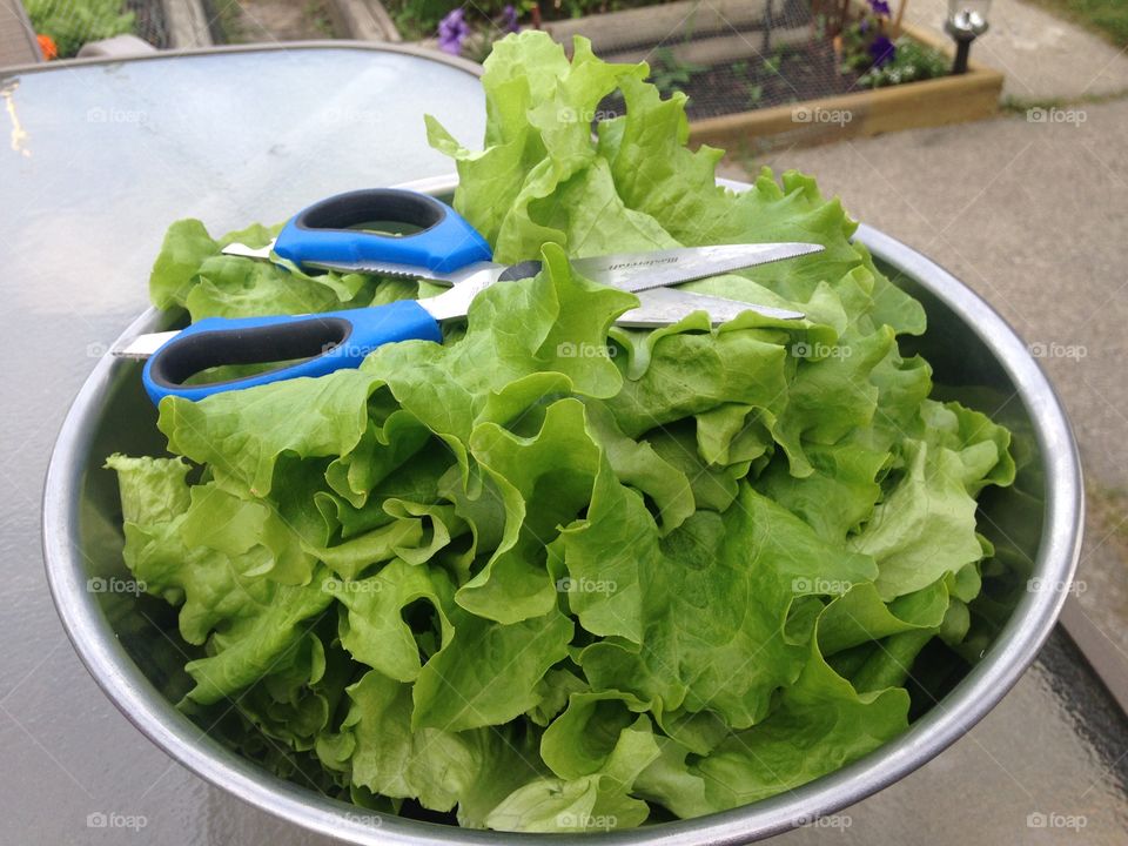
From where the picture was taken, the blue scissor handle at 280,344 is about 16.9 inches away.
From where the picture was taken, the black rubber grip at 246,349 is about 16.8 inches away.
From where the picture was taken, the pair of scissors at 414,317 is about 16.8 inches away.
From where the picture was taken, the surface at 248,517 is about 16.2 inches away.
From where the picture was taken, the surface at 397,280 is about 18.5 inches away.
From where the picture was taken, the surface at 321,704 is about 16.7 inches away.
